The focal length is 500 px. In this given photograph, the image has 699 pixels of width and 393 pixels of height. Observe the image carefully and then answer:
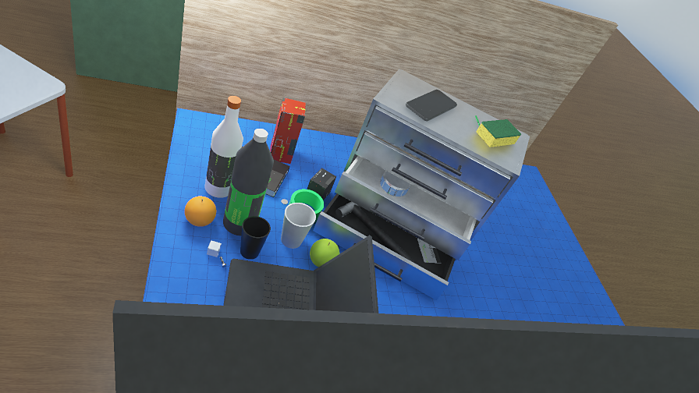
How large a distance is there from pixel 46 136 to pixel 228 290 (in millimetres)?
1618

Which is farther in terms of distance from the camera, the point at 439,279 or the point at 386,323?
the point at 439,279

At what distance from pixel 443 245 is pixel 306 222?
1.204 feet

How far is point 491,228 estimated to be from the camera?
161.2 cm

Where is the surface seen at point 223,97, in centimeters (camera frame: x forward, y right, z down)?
(167.5, -42.5, -33.3)

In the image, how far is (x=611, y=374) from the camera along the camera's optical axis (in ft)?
3.576

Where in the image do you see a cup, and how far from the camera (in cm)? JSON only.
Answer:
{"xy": [250, 242], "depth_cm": 118.4}

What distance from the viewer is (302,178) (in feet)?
4.923

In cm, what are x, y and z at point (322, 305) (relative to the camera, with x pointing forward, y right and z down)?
(116.4, -6.3, 25.5)

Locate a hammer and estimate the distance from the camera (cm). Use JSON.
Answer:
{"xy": [373, 228], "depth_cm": 140.0}

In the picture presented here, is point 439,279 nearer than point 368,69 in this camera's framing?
Yes

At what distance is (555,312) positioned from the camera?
4.716 feet

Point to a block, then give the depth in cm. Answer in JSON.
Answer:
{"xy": [214, 249], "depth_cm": 119.8}

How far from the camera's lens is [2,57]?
183.8cm

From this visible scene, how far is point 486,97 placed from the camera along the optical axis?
5.965ft

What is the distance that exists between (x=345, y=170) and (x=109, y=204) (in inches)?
47.33

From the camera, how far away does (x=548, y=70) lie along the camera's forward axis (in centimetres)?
176.4

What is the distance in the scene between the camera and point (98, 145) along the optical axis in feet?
7.535

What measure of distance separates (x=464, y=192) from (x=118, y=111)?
6.340 ft

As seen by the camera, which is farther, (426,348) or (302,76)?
(302,76)

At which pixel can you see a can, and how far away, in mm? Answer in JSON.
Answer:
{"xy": [394, 185], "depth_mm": 1399}
